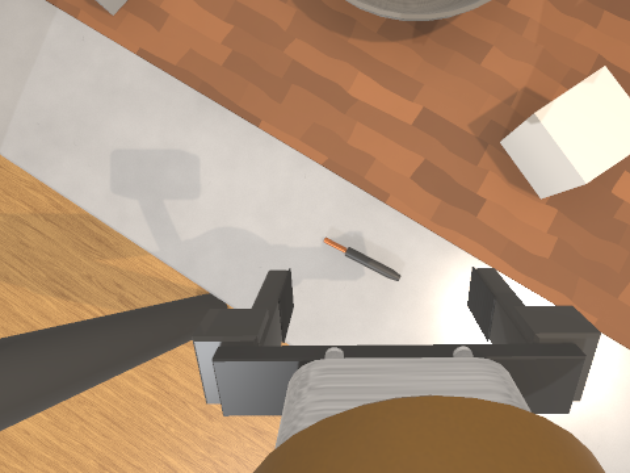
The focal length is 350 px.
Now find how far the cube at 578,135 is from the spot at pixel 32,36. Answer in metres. approx 0.39 metres
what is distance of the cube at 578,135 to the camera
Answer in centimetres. About 19 centimetres.
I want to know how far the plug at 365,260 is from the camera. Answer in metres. About 0.24 metres from the camera.
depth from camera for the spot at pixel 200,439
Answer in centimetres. The camera is 88 centimetres from the spot at pixel 200,439.
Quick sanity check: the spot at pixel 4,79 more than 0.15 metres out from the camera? Yep.
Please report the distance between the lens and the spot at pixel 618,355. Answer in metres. Approximately 0.22 metres.
